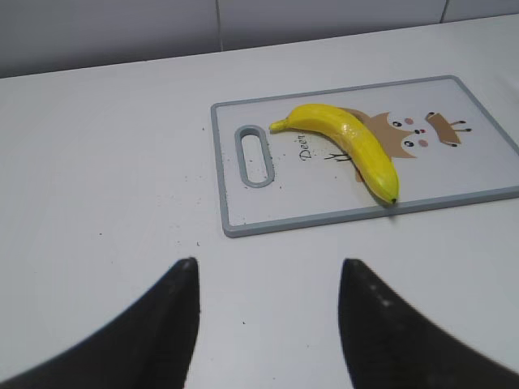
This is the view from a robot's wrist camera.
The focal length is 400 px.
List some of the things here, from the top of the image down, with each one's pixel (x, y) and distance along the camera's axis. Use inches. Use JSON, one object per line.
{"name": "gray cutting board", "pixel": [446, 149], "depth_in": 19.7}
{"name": "yellow banana", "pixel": [377, 170], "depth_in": 17.1}

